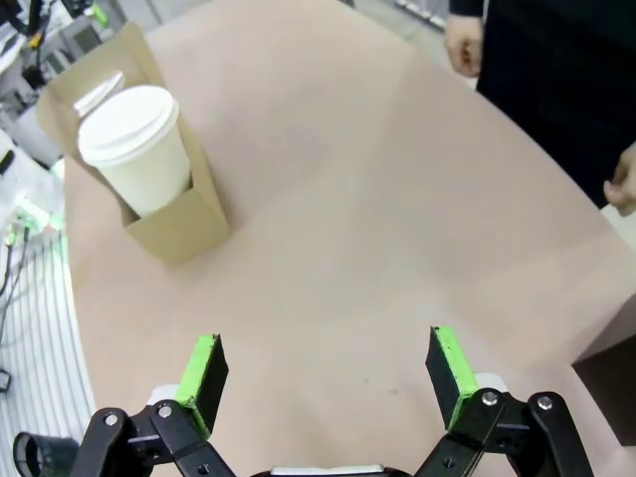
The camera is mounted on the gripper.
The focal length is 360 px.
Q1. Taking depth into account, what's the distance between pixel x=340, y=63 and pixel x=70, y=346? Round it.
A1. About 26 in.

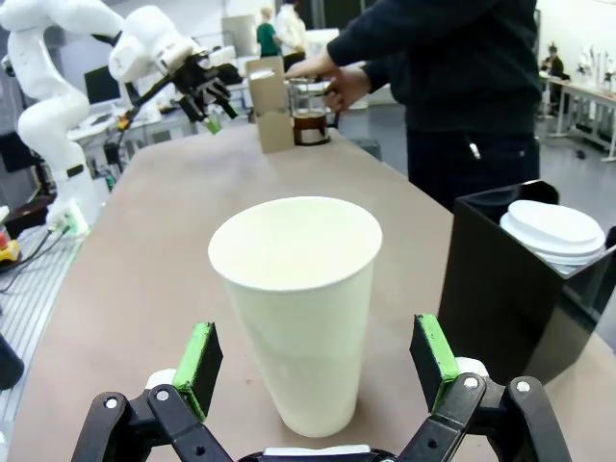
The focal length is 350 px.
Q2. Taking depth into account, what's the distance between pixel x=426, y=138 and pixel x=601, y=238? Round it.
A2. About 20 in.

